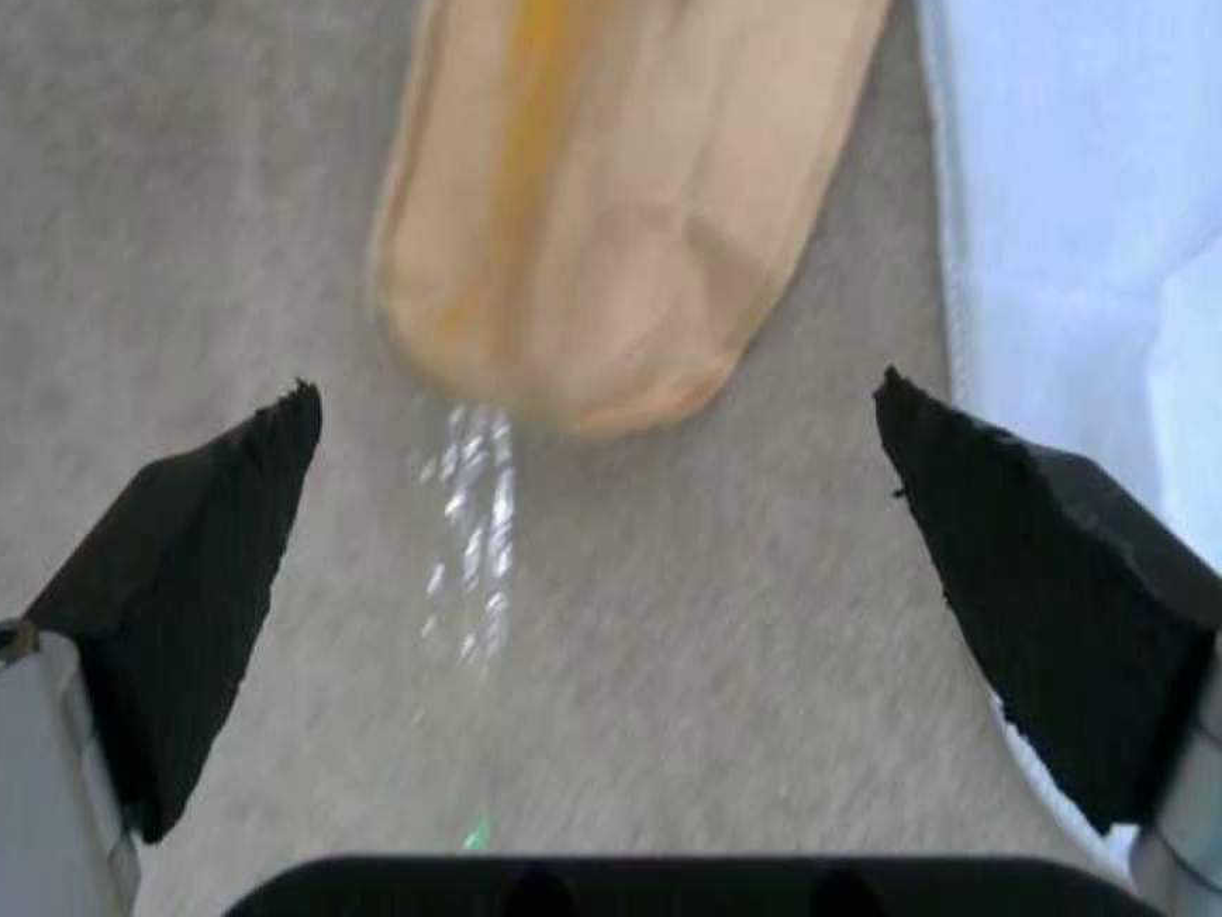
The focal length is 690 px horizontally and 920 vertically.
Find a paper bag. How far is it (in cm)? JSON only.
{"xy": [630, 140], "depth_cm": 16.3}
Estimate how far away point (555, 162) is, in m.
0.164
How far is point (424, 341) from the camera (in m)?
0.188
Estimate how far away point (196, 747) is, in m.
0.085
